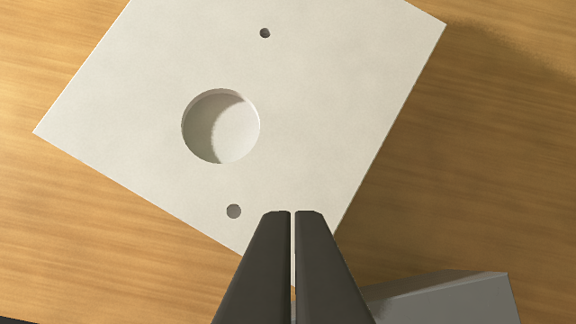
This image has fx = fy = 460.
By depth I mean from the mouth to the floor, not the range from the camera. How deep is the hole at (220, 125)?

0.2 inches.

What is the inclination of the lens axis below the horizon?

77°.

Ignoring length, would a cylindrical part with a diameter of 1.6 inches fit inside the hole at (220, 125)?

No.

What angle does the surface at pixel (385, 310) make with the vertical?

90°.

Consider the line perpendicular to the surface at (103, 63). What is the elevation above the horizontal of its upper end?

90°.

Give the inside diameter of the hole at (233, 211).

0.2 inches.

